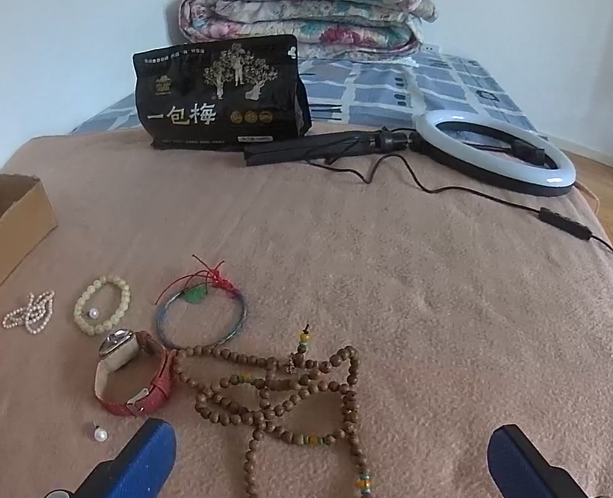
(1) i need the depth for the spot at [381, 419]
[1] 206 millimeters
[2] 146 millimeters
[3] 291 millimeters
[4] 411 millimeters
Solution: [1] 206 millimeters
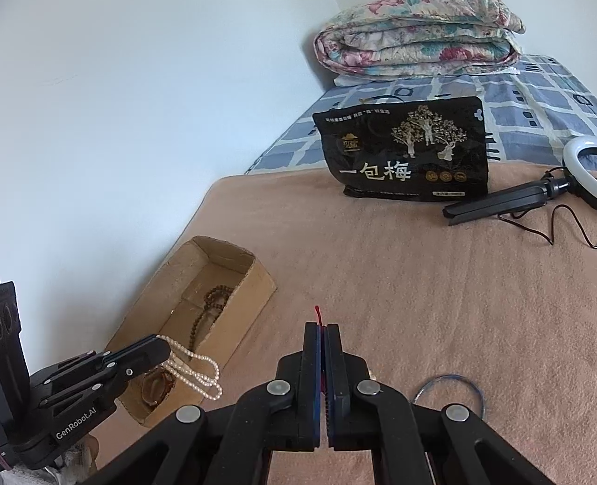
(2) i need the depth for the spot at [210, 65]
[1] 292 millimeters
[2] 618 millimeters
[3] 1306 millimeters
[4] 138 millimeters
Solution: [2] 618 millimeters
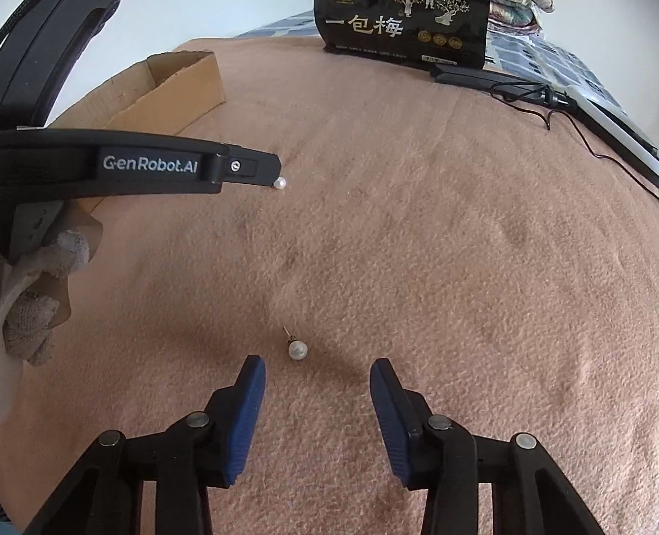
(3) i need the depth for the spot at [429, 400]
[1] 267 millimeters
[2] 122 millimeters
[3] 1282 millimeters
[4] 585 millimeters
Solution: [2] 122 millimeters
